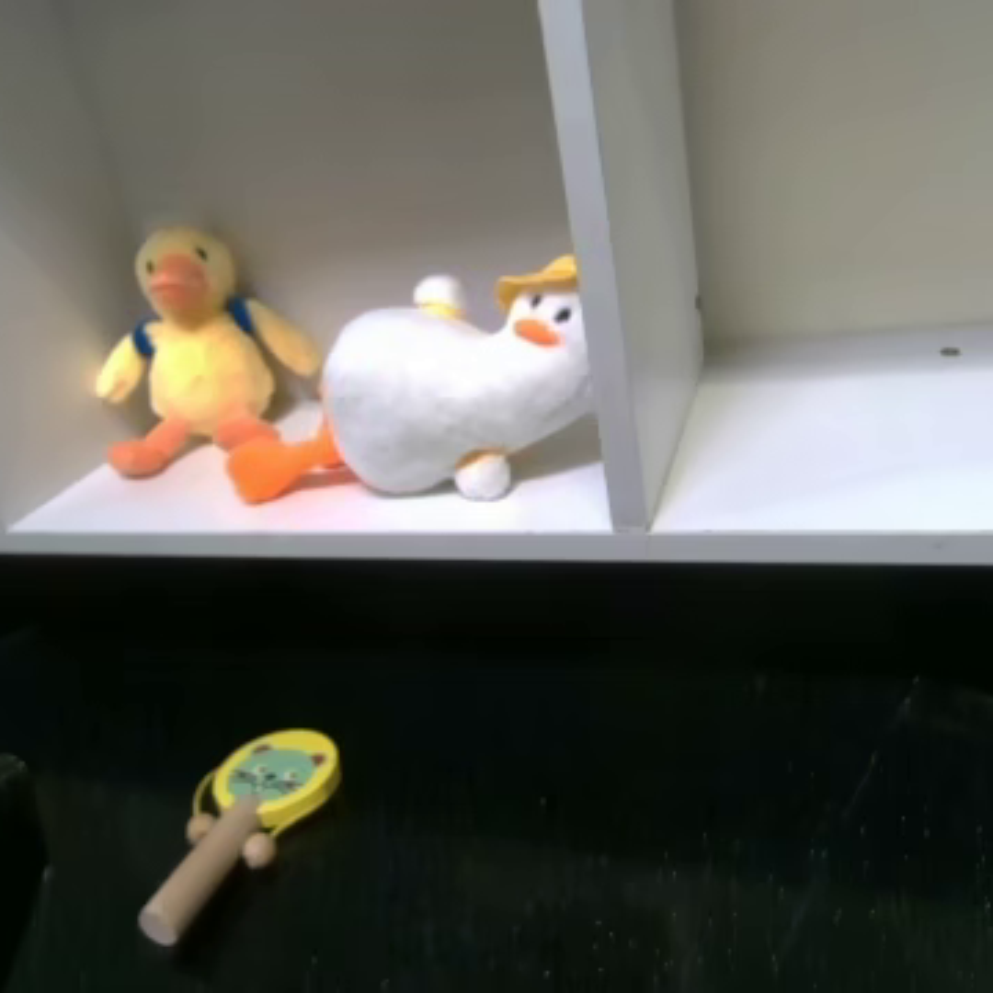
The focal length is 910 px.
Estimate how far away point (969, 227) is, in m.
0.416
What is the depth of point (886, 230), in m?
0.427
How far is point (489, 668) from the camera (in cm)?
40.6
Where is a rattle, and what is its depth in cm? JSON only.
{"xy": [277, 776], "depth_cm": 35.0}
